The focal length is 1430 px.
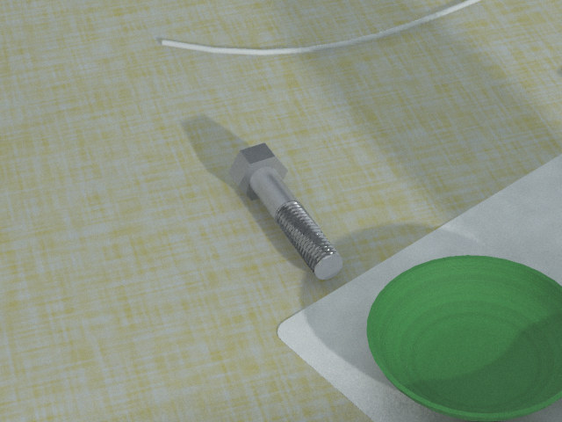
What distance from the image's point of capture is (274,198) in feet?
2.98

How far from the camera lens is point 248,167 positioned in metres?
0.92

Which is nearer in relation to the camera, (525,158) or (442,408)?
(442,408)

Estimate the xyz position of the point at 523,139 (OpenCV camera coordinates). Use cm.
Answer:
(16.7, -4.9, 98.5)

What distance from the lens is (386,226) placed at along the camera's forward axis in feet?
3.02

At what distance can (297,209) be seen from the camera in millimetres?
898

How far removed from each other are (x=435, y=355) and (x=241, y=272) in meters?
0.14

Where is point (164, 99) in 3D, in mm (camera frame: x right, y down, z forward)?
(-83, -80, 1027)

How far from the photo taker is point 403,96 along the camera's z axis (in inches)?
40.35

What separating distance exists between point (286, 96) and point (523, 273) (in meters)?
0.26

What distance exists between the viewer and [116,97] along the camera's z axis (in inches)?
40.58

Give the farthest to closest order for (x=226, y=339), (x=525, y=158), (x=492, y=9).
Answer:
(x=492, y=9)
(x=525, y=158)
(x=226, y=339)

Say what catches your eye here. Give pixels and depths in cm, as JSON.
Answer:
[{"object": "bolt", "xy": [284, 207], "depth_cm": 90.1}]

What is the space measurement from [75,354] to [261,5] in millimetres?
383

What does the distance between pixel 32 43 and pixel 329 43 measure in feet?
0.74

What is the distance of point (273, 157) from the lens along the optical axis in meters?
0.93

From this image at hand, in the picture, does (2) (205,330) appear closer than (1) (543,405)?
No

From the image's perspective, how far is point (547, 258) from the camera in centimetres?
89.4
